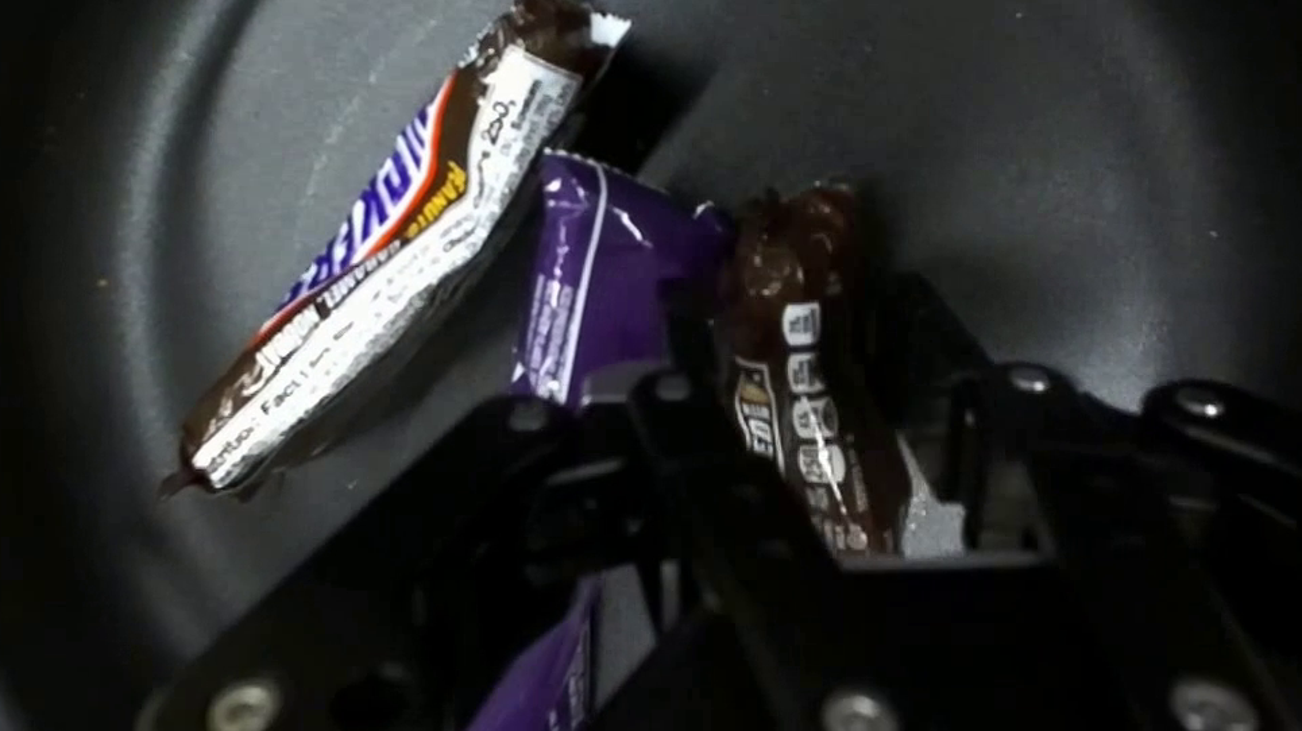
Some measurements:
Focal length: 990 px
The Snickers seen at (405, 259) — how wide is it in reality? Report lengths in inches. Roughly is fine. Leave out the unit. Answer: 1
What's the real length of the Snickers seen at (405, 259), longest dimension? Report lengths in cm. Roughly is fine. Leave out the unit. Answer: 12
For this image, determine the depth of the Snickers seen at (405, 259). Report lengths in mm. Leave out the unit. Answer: 190
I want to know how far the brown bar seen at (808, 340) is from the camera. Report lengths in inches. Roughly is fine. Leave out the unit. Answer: 7
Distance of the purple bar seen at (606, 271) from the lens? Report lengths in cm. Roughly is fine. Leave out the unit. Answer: 17
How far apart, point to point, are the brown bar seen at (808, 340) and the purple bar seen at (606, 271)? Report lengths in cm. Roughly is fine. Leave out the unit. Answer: 4
